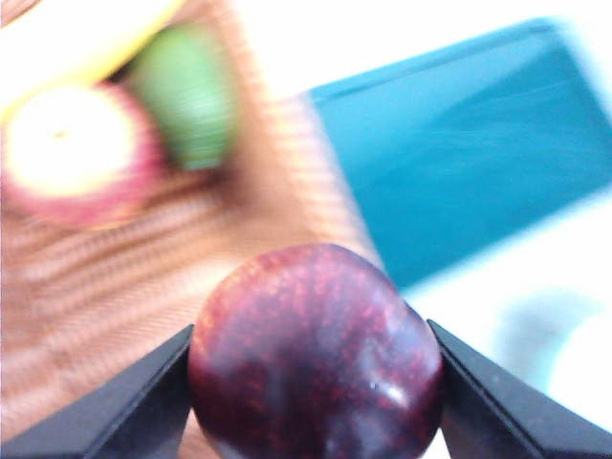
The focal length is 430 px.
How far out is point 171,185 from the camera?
274 mm

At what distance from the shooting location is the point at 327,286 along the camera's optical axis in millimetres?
93

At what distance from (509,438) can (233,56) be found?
230mm

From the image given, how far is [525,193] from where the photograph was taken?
0.33 m

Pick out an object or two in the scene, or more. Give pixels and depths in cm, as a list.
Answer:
- plum [314, 354]: 8.8 cm
- basket [104, 287]: 25.5 cm

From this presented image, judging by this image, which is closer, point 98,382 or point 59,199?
point 59,199

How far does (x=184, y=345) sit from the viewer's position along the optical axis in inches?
4.22

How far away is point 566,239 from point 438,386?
11.50 inches

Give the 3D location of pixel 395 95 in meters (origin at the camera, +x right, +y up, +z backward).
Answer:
(0.062, 0.103, -0.331)

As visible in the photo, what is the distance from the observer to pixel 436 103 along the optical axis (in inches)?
13.24

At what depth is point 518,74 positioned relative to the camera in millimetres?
359

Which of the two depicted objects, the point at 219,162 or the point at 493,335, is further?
the point at 493,335

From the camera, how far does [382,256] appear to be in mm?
300

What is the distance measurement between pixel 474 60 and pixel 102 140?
28.8 centimetres

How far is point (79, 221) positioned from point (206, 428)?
163mm

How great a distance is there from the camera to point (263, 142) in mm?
247

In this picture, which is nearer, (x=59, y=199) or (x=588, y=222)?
(x=59, y=199)

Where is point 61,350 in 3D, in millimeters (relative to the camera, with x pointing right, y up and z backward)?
(-140, -67, -243)
